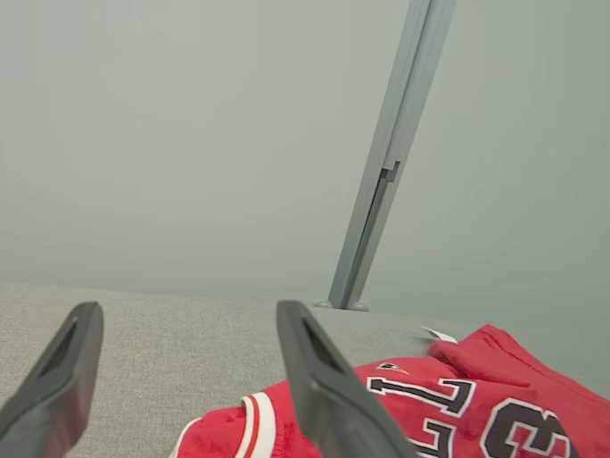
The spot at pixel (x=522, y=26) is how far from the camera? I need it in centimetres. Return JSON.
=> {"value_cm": 76.4}
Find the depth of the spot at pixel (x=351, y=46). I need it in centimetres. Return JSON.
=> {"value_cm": 70.1}
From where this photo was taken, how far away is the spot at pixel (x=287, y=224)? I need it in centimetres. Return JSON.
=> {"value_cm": 75.7}
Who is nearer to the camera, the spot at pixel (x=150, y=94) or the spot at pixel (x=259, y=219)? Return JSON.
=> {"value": "spot at pixel (x=150, y=94)"}
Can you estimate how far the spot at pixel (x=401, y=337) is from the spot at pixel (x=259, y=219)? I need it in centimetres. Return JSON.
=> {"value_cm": 34.4}
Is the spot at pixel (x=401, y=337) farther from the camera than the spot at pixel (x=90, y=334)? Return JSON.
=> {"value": true}
